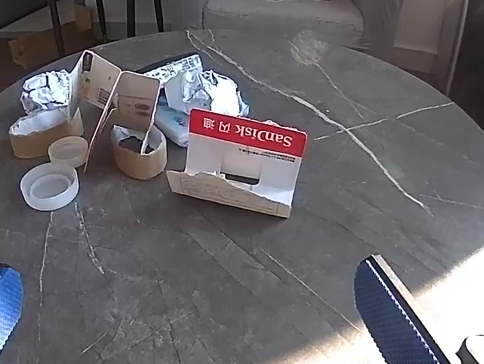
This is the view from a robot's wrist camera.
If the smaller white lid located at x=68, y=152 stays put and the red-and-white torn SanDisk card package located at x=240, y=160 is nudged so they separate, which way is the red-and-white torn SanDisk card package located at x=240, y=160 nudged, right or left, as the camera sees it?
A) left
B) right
B

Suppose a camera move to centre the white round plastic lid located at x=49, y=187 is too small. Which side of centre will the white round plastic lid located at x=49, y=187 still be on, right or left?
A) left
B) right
A

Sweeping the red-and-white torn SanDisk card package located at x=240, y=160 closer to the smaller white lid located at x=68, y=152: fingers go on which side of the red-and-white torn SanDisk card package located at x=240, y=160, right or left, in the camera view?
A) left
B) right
B

